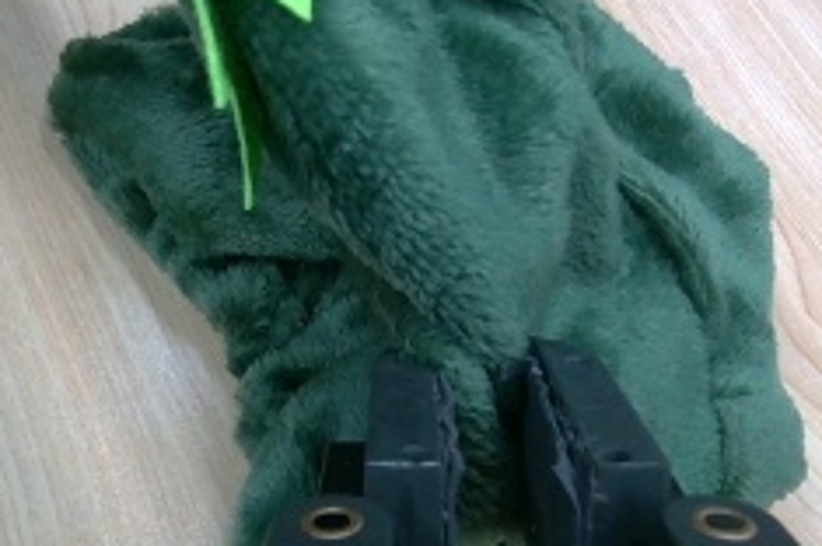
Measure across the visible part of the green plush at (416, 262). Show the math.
Real span ≈ 10.7 cm
Endpoints: (226, 332), (739, 145)
Apparent span = sqrt((739 - 226)^2 + (332 - 145)^2) = 546 px
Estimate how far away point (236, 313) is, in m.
0.150
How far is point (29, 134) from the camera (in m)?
0.179
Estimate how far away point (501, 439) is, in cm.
9.5
